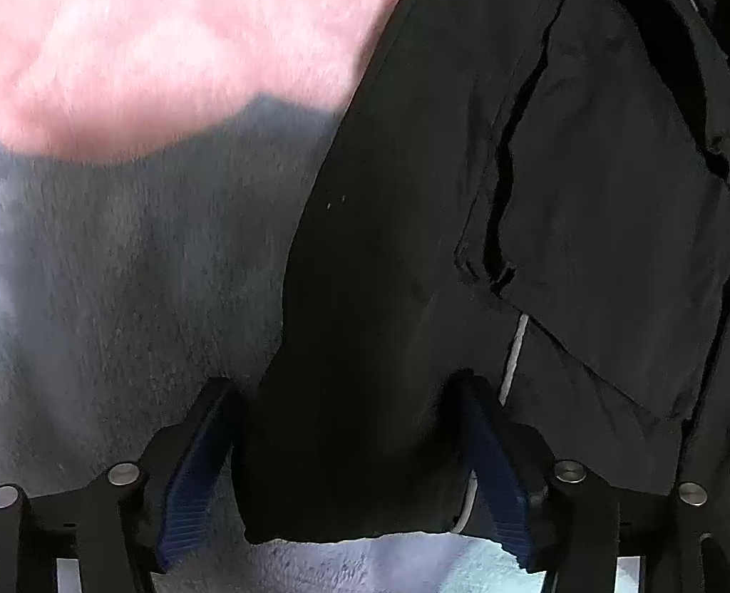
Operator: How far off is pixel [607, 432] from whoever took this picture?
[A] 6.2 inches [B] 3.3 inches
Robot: A
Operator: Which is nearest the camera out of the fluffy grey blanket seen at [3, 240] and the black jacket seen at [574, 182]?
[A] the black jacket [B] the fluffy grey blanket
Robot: B
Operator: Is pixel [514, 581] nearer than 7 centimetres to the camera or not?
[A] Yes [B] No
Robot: B
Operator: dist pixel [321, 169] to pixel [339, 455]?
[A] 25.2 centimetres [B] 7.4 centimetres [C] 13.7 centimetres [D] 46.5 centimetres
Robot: B
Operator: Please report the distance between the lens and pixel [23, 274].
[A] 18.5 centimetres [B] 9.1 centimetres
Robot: B
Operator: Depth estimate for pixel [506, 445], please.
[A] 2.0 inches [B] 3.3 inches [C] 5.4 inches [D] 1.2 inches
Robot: B
